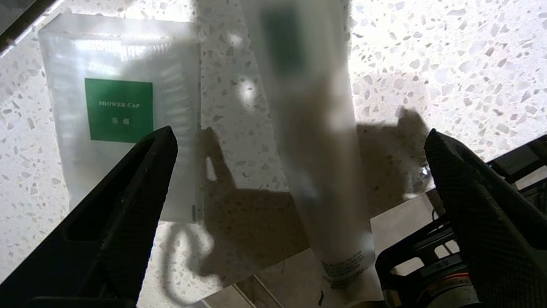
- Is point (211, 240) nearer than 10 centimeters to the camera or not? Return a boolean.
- False
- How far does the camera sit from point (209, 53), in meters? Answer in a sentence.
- The estimated depth of point (209, 53) from the camera is 0.151 meters.
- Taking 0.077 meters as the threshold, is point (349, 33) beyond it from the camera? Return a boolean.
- True
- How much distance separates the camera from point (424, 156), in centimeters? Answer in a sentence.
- Along the camera's viewing axis, point (424, 156) is 16.4 centimeters out.
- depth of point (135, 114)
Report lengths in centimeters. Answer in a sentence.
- The estimated depth of point (135, 114) from the camera is 15.5 centimeters.
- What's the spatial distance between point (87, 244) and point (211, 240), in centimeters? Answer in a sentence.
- Point (87, 244) and point (211, 240) sit about 11.5 centimeters from each other.
